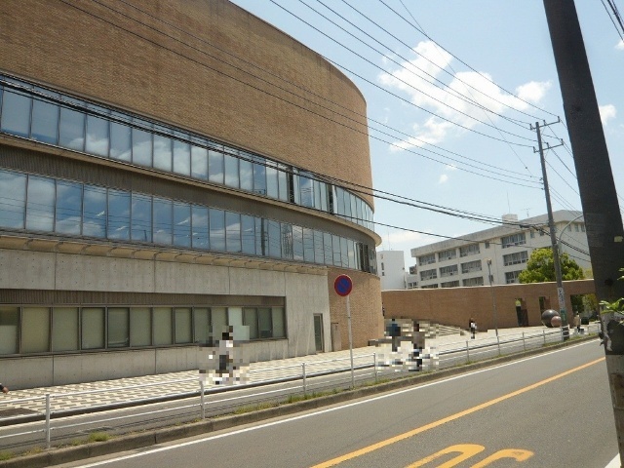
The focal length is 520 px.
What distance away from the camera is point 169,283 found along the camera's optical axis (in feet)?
71.1

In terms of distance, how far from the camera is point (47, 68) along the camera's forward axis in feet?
60.9

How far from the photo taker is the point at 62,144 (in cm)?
1866

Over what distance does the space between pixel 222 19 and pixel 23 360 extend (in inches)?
727

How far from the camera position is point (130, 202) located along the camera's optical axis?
20719 mm

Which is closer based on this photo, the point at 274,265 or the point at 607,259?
the point at 607,259

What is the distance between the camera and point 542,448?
7.09 metres

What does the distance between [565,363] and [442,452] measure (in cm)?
1340

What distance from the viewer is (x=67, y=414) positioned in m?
11.9

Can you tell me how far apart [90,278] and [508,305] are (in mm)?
47250

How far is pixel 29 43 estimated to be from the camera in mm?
18203

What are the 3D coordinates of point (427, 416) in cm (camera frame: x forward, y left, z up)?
(988, -221, -350)

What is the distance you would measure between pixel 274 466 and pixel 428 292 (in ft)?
164

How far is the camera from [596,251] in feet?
15.7

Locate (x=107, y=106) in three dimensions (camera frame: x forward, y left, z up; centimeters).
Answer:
(2017, 797, 497)

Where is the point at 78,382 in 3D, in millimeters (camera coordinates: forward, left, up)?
(18203, 8226, -5238)

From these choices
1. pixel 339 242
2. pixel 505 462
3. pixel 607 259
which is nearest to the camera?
pixel 607 259

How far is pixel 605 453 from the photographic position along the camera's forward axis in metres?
6.82

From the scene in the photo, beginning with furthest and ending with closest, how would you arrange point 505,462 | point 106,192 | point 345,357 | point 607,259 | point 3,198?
1. point 345,357
2. point 106,192
3. point 3,198
4. point 505,462
5. point 607,259

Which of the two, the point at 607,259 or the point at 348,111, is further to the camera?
the point at 348,111

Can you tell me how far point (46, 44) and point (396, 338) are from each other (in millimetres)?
16732

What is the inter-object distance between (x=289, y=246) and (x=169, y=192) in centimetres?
799

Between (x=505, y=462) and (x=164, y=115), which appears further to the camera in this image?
(x=164, y=115)
